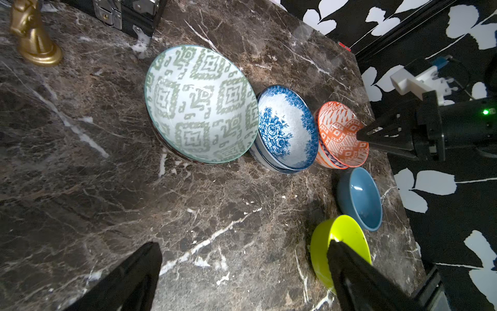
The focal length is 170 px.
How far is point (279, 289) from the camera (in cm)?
24.2
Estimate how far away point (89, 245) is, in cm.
15.6
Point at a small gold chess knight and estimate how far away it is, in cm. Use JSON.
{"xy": [40, 51], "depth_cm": 15.9}
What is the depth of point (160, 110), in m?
0.176
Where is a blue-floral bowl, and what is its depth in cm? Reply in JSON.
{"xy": [289, 134], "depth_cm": 28.8}
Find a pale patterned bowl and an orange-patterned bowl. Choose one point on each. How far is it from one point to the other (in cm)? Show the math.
Pale patterned bowl: at (201, 99), depth ≈ 21.7 cm
Orange-patterned bowl: at (339, 124), depth ≈ 32.3 cm
Difference in the image plane ≈ 23.1 cm
Depth difference = 32.3 - 21.7 = 10.6 cm
Straight-line distance = √(difference in the image plane² + depth difference²) = √(23.1² + 10.6²) = 25.4 cm
